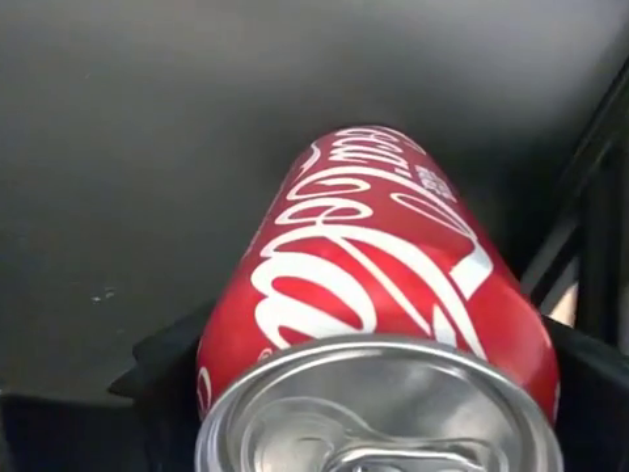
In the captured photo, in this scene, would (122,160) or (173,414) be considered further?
(122,160)

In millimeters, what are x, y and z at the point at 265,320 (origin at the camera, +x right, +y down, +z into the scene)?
(-7, 13, 64)

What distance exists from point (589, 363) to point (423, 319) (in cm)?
3.1

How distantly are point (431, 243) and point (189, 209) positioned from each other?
131 millimetres

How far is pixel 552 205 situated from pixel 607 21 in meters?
0.063

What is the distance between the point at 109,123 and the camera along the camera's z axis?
0.168 metres

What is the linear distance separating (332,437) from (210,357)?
0.075 ft

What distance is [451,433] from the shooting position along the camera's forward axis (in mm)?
61

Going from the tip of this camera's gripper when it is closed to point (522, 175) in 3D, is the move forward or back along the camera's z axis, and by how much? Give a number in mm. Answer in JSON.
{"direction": "forward", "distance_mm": 48}

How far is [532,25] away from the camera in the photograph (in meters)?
0.137

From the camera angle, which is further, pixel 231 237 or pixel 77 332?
pixel 77 332

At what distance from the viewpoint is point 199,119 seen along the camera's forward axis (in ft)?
0.536

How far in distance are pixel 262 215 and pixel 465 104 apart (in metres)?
0.089

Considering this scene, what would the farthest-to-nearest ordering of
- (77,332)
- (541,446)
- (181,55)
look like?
(77,332), (181,55), (541,446)

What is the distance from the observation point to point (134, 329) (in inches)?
8.25

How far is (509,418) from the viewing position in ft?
0.195

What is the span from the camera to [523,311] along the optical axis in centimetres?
6.8

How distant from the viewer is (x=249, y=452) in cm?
6.3

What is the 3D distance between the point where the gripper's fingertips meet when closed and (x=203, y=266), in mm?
102

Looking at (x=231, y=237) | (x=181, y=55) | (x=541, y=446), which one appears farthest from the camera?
(x=231, y=237)

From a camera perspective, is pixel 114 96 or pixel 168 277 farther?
pixel 168 277

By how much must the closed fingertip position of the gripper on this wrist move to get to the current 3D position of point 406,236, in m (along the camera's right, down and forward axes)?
(0.003, -0.019, -0.038)

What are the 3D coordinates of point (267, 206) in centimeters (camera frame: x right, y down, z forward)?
(-1.9, -1.2, 17.5)

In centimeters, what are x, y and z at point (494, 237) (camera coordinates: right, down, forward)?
(7.2, 0.1, 16.8)

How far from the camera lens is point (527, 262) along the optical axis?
0.168m

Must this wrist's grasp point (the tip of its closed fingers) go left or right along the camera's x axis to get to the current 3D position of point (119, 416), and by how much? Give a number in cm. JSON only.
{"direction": "left", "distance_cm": 3.7}

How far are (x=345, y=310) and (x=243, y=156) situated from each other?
11.7 cm
